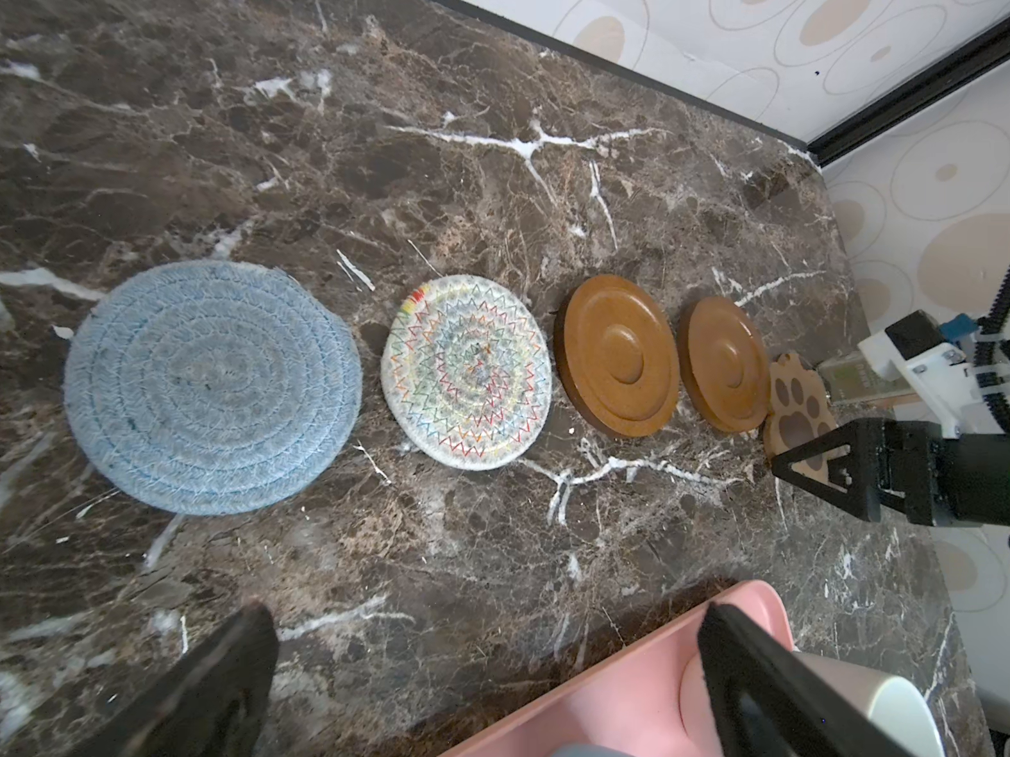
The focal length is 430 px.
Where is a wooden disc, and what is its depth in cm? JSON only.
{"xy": [617, 356], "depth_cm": 30.2}
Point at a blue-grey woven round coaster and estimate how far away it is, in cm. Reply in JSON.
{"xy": [215, 375], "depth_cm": 18.2}
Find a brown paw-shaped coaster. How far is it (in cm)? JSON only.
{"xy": [800, 418], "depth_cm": 40.6}
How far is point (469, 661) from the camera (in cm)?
21.6
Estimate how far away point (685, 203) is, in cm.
39.7
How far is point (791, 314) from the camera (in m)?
0.449
